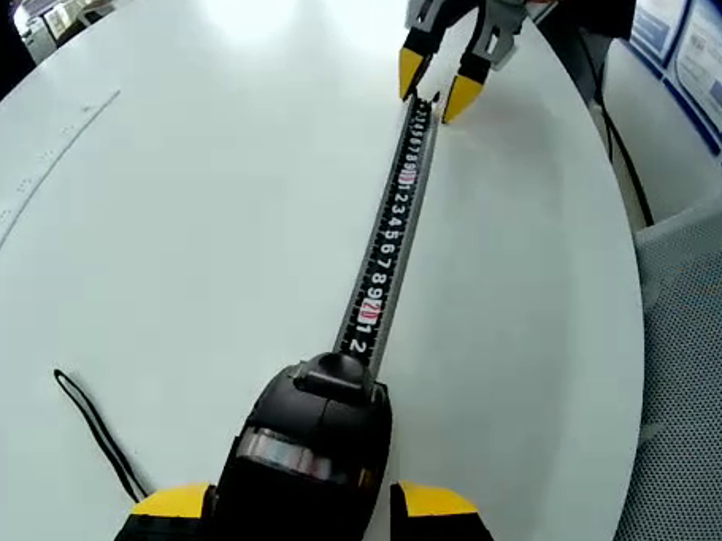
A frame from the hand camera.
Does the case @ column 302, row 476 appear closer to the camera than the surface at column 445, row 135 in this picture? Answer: Yep
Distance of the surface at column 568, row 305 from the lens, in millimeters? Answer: 194
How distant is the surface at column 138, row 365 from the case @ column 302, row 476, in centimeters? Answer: 15
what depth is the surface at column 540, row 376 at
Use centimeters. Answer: 17
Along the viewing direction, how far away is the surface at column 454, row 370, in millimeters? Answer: 172
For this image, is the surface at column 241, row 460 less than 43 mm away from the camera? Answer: Nope
